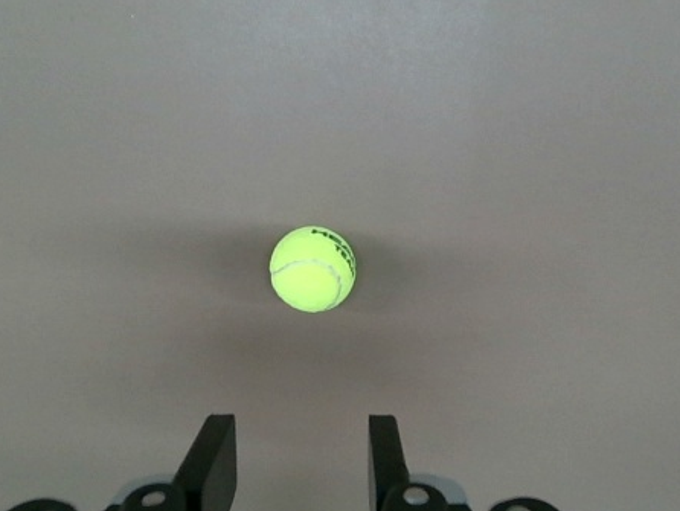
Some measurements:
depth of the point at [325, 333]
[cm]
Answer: 48.2 cm
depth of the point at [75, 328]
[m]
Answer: 0.476 m
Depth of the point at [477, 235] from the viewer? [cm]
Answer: 45.4 cm
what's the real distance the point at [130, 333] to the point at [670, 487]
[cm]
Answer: 47.5 cm
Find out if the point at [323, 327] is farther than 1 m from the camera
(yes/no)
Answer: no
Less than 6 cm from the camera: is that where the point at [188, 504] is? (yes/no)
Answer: no
